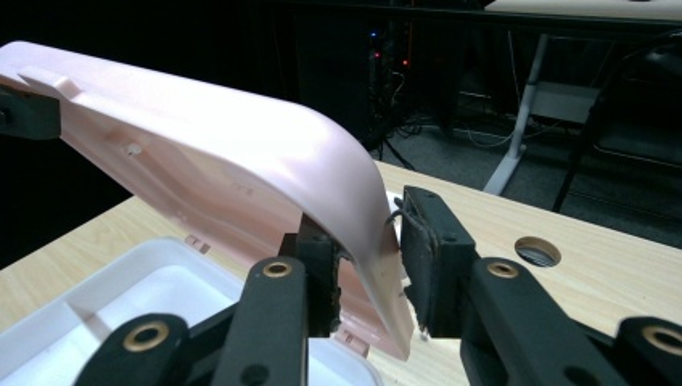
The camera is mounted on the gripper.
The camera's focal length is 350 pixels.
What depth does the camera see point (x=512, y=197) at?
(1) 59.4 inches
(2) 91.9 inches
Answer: (1) 59.4 inches
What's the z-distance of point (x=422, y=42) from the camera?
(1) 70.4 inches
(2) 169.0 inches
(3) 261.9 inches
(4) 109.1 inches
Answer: (1) 70.4 inches
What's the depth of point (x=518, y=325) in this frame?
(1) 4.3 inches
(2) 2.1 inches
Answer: (2) 2.1 inches
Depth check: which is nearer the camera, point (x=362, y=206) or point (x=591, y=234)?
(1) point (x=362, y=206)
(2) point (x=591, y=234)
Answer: (1) point (x=362, y=206)
